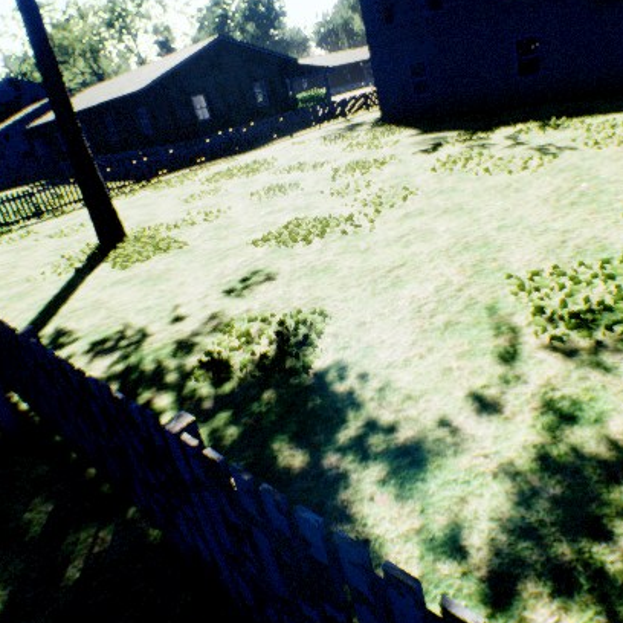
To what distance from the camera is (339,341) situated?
5.45m

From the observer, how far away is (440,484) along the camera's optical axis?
344 centimetres

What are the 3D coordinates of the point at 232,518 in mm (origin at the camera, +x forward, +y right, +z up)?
(2369, -353, -918)

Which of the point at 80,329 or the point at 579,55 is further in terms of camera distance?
the point at 579,55

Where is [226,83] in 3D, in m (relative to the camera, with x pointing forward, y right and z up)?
(30.48, -5.55, 14.99)

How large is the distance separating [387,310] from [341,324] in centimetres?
57

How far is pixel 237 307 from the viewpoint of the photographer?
274 inches

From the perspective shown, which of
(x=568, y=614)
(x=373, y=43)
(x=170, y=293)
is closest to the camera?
(x=568, y=614)

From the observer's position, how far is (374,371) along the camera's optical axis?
4.78m

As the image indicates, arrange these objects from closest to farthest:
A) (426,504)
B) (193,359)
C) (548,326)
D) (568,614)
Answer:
(568,614), (426,504), (548,326), (193,359)

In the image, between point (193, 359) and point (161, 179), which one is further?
point (161, 179)

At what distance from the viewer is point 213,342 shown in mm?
6069

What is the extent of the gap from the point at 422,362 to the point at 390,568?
3.28 metres

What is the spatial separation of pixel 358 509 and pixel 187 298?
5110 mm

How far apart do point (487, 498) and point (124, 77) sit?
41.7m

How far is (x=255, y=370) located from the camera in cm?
534

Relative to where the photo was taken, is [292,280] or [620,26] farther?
[620,26]

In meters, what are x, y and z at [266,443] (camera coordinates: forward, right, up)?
(4.25, -0.37, -1.07)

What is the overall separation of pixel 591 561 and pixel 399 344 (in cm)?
261

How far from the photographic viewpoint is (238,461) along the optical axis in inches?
163

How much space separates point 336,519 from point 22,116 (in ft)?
166

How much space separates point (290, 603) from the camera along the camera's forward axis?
2331 millimetres

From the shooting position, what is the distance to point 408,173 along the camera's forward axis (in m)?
12.1
